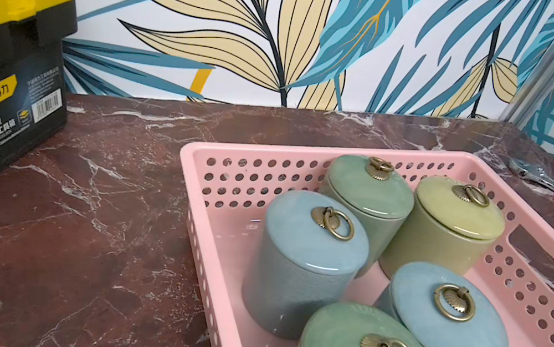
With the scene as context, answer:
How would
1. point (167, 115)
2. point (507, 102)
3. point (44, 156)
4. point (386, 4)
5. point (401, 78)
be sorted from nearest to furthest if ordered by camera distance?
1. point (44, 156)
2. point (167, 115)
3. point (386, 4)
4. point (401, 78)
5. point (507, 102)

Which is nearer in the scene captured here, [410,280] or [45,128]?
[410,280]

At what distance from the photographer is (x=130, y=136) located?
443 millimetres

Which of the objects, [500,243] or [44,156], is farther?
[500,243]

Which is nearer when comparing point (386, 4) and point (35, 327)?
point (35, 327)

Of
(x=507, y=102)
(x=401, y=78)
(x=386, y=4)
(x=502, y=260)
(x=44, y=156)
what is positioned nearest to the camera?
(x=44, y=156)

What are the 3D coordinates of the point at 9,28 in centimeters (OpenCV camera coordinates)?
(-21.3, -10.6, 29.2)

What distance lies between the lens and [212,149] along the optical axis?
327 mm

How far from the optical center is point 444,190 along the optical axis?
353 millimetres

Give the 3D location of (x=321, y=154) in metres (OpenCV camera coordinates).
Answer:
(0.041, -0.014, 0.372)

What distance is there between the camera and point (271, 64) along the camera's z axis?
602 mm

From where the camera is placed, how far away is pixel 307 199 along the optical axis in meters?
0.290

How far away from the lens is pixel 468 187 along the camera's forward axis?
0.349m

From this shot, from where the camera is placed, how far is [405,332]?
22.4cm

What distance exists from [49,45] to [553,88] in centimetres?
89.2

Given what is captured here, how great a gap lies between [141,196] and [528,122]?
32.82 inches

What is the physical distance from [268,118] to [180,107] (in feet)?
0.427

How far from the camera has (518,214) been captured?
39.8cm

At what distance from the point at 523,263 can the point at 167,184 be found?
371mm

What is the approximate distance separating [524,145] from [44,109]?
795mm

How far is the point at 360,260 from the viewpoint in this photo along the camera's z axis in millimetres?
265

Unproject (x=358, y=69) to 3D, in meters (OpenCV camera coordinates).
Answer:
(0.131, -0.157, 0.669)

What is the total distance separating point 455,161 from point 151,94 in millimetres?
409
